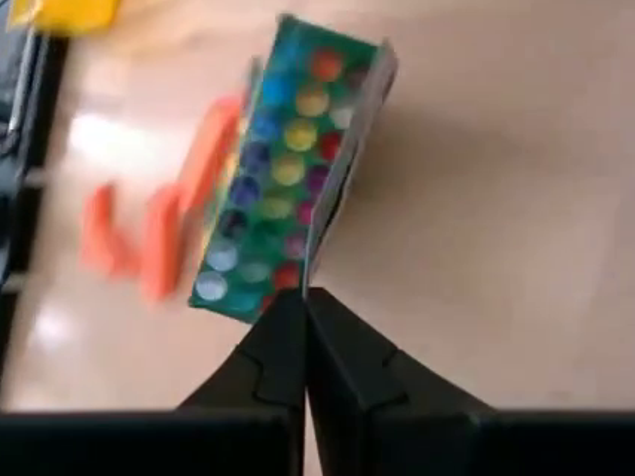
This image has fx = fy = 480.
Of pixel (597, 211) and pixel (223, 127), the more remote from the camera is pixel (223, 127).
Looking through the camera, pixel (586, 278) is about 0.127 m away.
From the viewpoint of this photo, pixel (30, 156) is 0.449 m away.
Relative to the camera, pixel (290, 34) sits at a depth of 0.110 m.
